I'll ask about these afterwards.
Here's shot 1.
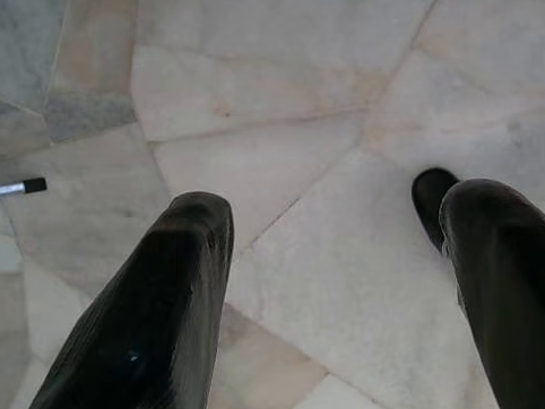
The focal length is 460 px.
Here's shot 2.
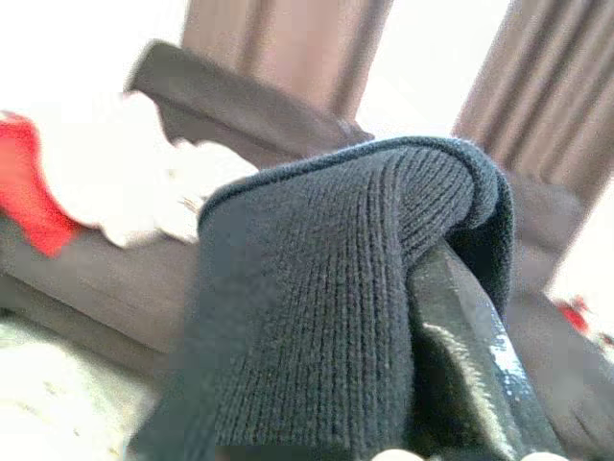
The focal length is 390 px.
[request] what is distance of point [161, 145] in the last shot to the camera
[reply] Close to 116 cm.
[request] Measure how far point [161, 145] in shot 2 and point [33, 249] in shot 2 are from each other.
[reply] It comes to 44 cm.
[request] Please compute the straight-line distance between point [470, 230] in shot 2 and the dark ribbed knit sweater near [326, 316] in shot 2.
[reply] ~4 cm
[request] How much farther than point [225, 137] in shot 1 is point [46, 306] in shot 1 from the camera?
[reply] About 15 cm further away.
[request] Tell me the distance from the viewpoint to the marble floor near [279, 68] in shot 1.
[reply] It's about 64 cm away.
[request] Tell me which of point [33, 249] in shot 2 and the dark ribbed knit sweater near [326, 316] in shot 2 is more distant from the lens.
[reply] point [33, 249] in shot 2
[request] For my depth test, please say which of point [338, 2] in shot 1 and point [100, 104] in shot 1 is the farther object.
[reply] That would be point [100, 104] in shot 1.
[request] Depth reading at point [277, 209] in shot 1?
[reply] Close to 67 cm.
